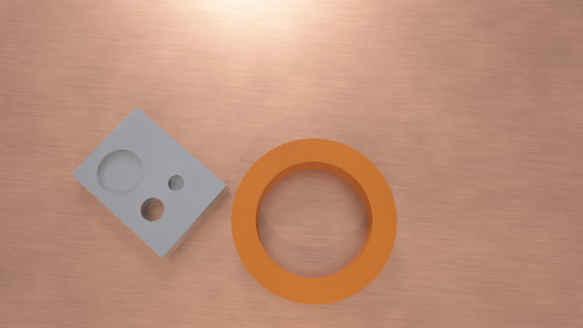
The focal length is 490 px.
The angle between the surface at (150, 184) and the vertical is 90 deg.
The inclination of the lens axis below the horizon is 78 deg.
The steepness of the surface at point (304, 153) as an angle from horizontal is 0 deg.
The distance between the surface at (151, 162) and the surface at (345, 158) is 5 in.
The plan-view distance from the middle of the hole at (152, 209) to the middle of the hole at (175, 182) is 1 in.
